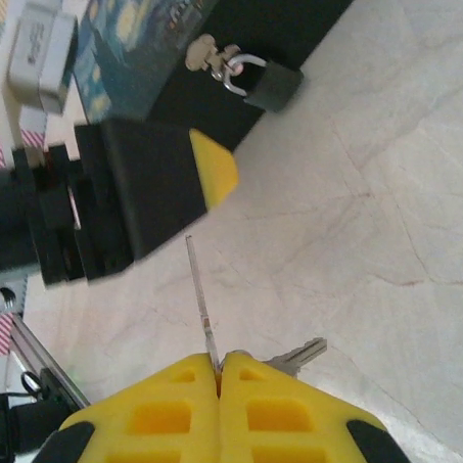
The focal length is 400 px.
> How wide is the small padlock, for grasping purposes (m)? Digits only.
0.029
